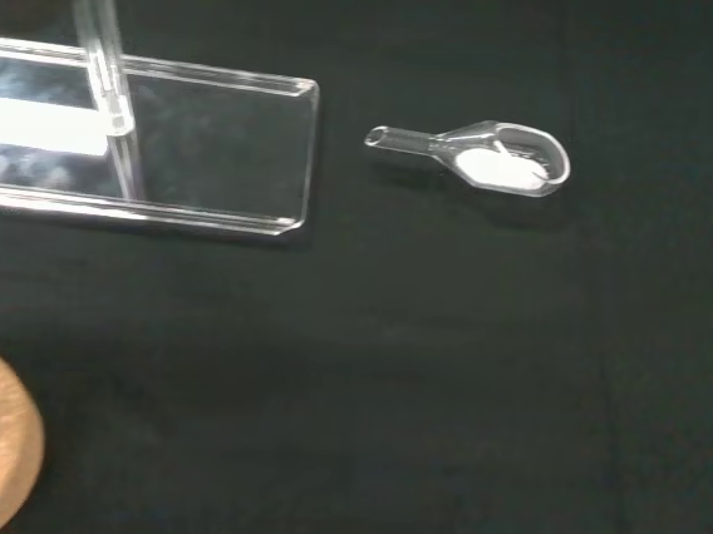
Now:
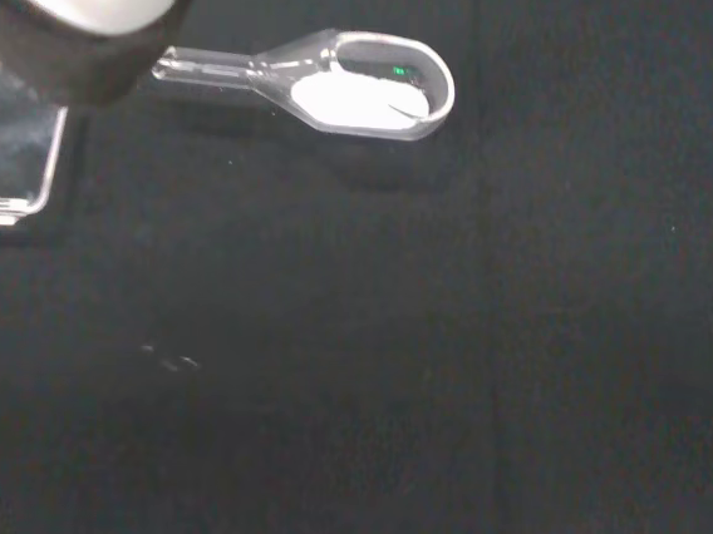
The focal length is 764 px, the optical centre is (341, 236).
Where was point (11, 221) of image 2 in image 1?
[278, 232]
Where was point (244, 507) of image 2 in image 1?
[443, 423]
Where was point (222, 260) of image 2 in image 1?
[416, 267]
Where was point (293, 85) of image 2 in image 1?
[457, 156]
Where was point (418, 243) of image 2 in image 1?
[546, 263]
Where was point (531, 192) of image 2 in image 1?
[619, 235]
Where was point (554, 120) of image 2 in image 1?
[631, 189]
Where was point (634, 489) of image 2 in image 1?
[695, 429]
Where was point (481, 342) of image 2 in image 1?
[592, 329]
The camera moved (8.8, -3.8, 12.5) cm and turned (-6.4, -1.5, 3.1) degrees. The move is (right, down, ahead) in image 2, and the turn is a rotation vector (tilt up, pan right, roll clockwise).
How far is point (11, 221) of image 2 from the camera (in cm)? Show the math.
Match in image 1: (278, 232)
Lens distortion: small
Without the rotation = (278, 232) rotated by (6.4, 1.5, -3.1) degrees = (295, 149)
Disparity in x = 295 - 11 = 284 px
Pixels from centre = 295 - 341 = -46 px
Depth = (focal length * move right - pixels from centre * move ahead) / disparity = (764 * 8.8 - (-46) * 12.5) / 284 = (6723.2 - (-575)) / 284 = 7298.2 / 284 = 25.7 cm
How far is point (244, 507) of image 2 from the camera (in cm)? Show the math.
Match in image 1: (443, 423)
Lens distortion: small
Without the rotation = (443, 423) rotated by (6.4, 1.5, -3.1) degrees = (469, 329)
Disparity in x = 469 - 244 = 225 px
Pixels from centre = 469 - 341 = 128 px
Depth = (focal length * move right - pixels from centre * move ahead) / disparity = (764 * 8.8 - 128 * 12.5) / 225 = (6723.2 - 1600) / 225 = 5123.2 / 225 = 22.8 cm
